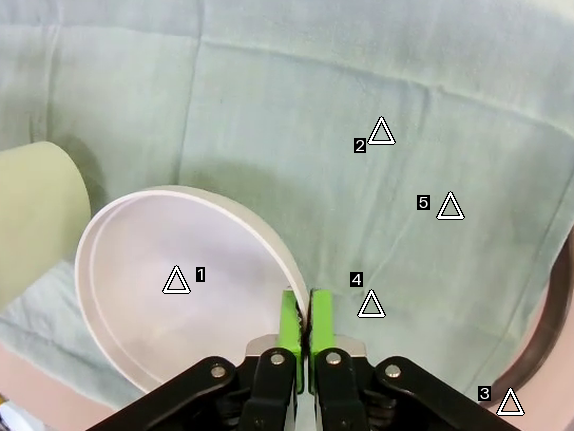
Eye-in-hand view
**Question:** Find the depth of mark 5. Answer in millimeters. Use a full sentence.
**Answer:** From the lens, mark 5 is about 166 millimeters away.

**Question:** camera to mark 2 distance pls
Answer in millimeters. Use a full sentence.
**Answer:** The estimated depth of mark 2 from the camera is 162 millimeters.

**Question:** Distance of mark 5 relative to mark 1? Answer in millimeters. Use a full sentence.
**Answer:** The segment joining mark 1 and mark 5 has a length of 136 millimeters.

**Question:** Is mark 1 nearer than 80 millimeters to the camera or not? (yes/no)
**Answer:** No

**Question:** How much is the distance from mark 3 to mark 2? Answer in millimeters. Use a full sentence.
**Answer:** Measured point to point, mark 3 and mark 2 are 195 millimeters apart.

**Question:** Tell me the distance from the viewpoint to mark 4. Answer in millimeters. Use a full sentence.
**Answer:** The photo places mark 4 at a depth of 189 millimeters.

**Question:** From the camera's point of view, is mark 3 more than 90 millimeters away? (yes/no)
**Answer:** Yes

